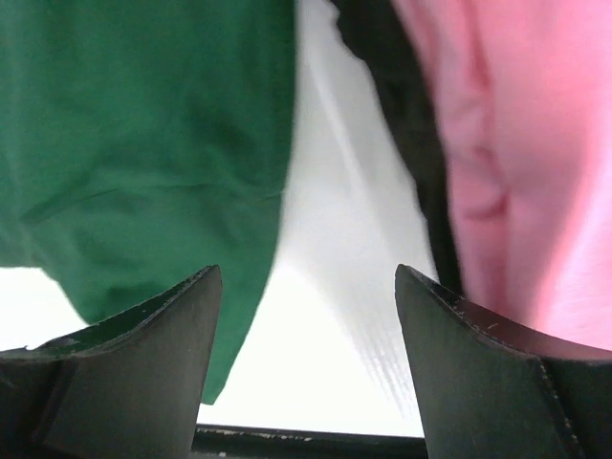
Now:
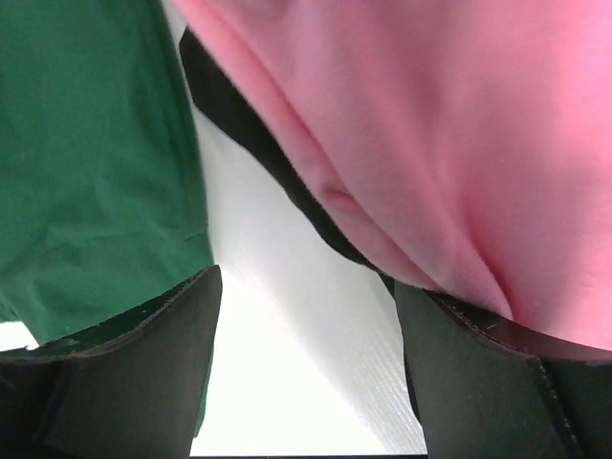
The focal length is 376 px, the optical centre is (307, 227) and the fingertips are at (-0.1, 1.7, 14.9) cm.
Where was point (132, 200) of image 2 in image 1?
[208, 150]
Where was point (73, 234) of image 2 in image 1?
[127, 180]
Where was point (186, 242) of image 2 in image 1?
[264, 201]
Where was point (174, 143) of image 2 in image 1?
[275, 93]
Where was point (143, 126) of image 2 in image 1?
[244, 69]
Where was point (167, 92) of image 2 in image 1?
[280, 36]
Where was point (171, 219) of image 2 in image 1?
[252, 174]
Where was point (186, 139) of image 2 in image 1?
[290, 89]
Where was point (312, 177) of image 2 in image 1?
[457, 135]
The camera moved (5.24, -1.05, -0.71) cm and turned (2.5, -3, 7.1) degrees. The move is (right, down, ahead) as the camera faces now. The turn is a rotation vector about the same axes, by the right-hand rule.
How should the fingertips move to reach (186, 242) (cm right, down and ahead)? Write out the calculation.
Match in image 1: (264, 201)
Lens distortion: small
Corrected for the turn = (264, 201) rotated by (-2.5, 3, -7.1) degrees = (282, 222)
Shift in x = 282 - 186 = 96 px
Pixels from centre = 282 - 307 = -25 px
Depth = (focal length * move right - pixels from centre * move ahead) / shift = (376 * 5.24 - (-25) * (-0.71)) / 96 = (1970.24 - 17.75) / 96 = 1952.49 / 96 = 20.3 cm
Right of the camera = (x - centre x) * depth / focal length = (186 - 307) * 20.3 / 376 = -6.5 cm
Down from the camera = (y - centre y) * depth / focal length = (242 - 227) * 20.3 / 376 = 0.8 cm
Offset = (right, down, depth) - fingertips = (-6.5, 0.8, 20.3) - (-0.1, 1.7, 14.9) = (-6.4, -0.9, 5.4) cm
Between the fingers? no
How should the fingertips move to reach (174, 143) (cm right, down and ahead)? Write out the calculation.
Match in image 1: (275, 93)
Lens distortion: small
Corrected for the turn = (275, 93) rotated by (-2.5, 3, -7.1) degrees = (280, 115)
Shift in x = 280 - 174 = 106 px
Pixels from centre = 280 - 307 = -27 px
Depth = (focal length * move right - pixels from centre * move ahead) / shift = (376 * 5.24 - (-27) * (-0.71)) / 106 = (1970.24 - 19.17) / 106 = 1951.07 / 106 = 18.4 cm
Right of the camera = (x - centre x) * depth / focal length = (174 - 307) * 18.4 / 376 = -6.5 cm
Down from the camera = (y - centre y) * depth / focal length = (143 - 227) * 18.4 / 376 = -4.1 cm
Offset = (right, down, depth) - fingertips = (-6.5, -4.1, 18.4) - (-0.1, 1.7, 14.9) = (-6.4, -5.8, 3.5) cm
Between the fingers? no
